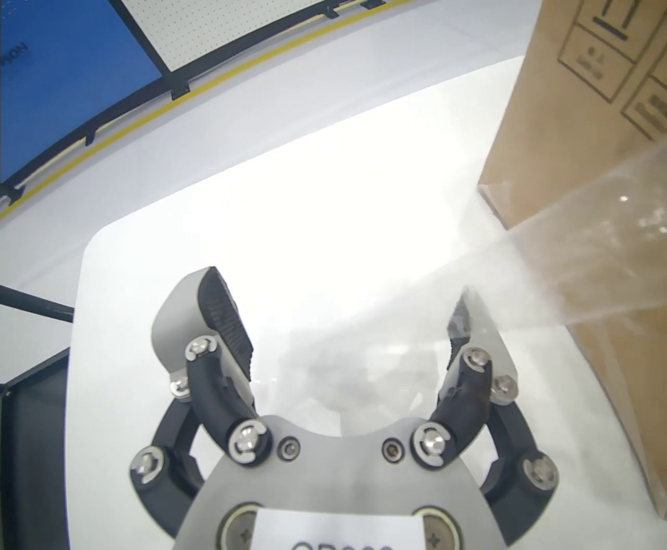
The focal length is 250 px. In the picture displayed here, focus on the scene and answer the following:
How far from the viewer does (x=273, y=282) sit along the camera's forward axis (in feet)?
0.667

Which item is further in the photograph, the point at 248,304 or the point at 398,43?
the point at 398,43

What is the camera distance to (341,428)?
0.154m

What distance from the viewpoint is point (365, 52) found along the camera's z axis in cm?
139.7

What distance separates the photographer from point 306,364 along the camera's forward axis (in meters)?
0.173

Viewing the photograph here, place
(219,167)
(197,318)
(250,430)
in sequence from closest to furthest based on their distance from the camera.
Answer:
(250,430) < (197,318) < (219,167)

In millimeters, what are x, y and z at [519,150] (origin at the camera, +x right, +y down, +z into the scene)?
(109, -76, 146)

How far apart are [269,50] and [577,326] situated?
221.8cm

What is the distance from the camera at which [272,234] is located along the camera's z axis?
222 mm

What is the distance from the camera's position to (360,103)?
121.8 cm

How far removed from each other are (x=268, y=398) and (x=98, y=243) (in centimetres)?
27.2

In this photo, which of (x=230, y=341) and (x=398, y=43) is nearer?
(x=230, y=341)

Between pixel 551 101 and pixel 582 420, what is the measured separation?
17.4cm

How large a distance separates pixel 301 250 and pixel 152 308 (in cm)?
14.6

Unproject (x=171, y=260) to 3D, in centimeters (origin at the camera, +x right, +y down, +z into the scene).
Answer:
(-16.3, -1.4, 23.4)

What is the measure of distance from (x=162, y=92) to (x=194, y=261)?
2052mm

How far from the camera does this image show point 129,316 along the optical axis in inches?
8.60

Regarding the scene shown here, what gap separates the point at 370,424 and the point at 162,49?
219.6 cm

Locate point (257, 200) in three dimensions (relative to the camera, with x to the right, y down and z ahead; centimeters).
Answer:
(-8.0, -7.3, 24.1)

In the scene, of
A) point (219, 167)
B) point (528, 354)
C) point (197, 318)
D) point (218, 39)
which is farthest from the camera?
point (218, 39)

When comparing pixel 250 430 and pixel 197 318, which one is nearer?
pixel 250 430

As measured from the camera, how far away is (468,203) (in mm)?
197

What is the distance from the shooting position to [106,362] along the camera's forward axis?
20.5 cm
